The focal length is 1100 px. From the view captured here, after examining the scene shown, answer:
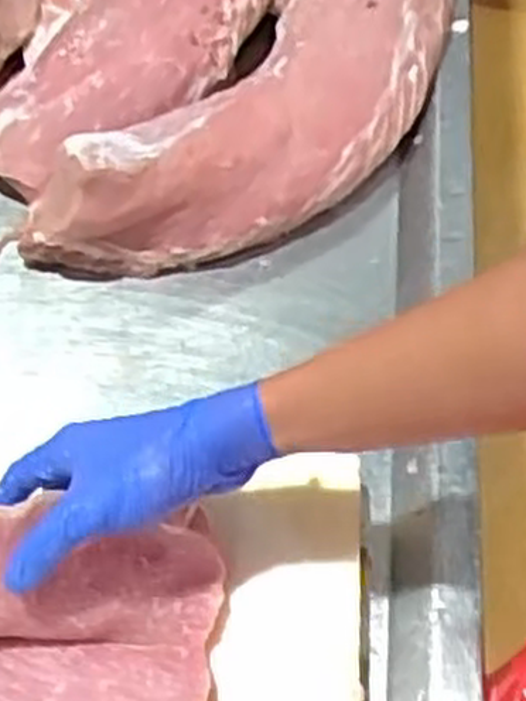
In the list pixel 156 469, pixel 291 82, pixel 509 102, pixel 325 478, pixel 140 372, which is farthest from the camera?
pixel 509 102

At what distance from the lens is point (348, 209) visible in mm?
784

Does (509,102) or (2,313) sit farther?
(509,102)

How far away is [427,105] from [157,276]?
23.4 cm

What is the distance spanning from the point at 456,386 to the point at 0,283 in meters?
0.39

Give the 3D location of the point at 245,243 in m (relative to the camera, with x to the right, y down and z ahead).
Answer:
(-0.012, -0.072, 0.755)

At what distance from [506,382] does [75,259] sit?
37.6 cm

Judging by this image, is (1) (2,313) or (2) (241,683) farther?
(1) (2,313)

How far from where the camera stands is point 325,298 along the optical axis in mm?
747

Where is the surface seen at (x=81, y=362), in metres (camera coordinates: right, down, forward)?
(-0.118, 0.008, 0.710)

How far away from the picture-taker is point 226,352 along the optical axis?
0.72m

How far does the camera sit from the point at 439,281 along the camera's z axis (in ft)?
2.43

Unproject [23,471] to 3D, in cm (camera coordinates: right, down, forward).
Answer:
(-12.8, 6.5, 58.2)

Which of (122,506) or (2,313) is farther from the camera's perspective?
(2,313)

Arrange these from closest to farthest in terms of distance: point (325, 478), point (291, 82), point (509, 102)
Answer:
point (325, 478)
point (291, 82)
point (509, 102)

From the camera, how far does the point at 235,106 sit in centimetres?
74.9

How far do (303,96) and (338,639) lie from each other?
379 mm

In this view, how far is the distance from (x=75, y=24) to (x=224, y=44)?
10.9cm

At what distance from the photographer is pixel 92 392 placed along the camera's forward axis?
27.60 inches

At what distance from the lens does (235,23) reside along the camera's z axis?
83.1cm

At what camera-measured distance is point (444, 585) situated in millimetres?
616

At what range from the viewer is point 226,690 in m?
0.57

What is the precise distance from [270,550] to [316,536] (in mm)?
28
